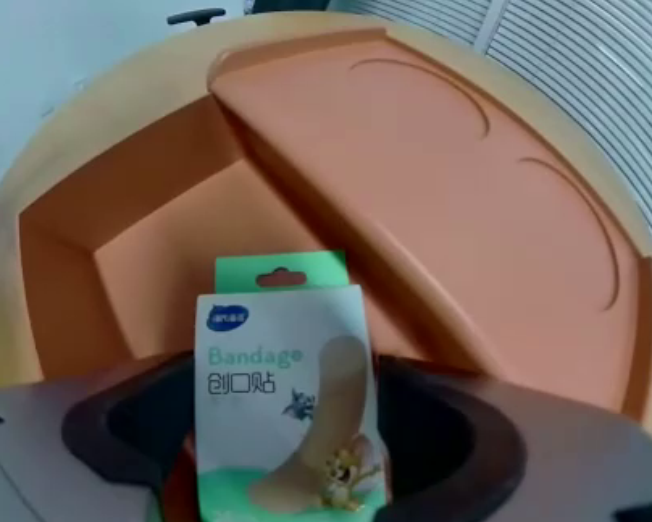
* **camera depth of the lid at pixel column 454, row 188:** 88 mm
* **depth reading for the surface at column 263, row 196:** 151 mm
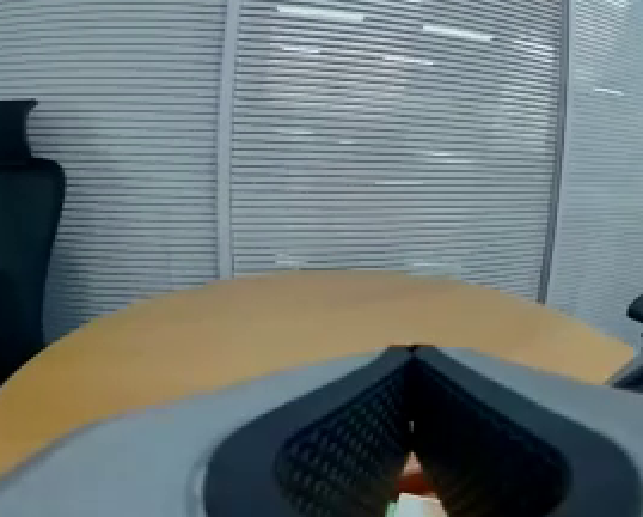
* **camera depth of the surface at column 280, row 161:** 995 mm
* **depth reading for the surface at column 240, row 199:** 1022 mm
